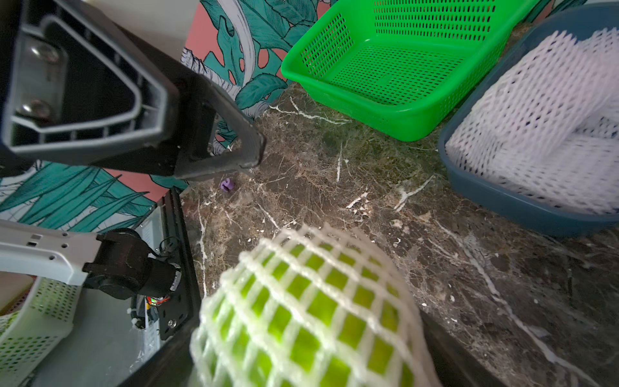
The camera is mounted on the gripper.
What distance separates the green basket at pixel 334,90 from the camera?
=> 339 mm
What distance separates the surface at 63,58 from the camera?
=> 88 mm
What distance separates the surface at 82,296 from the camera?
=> 581 mm
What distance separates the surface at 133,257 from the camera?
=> 360 mm
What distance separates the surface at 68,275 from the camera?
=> 302 mm
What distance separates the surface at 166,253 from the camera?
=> 487 mm
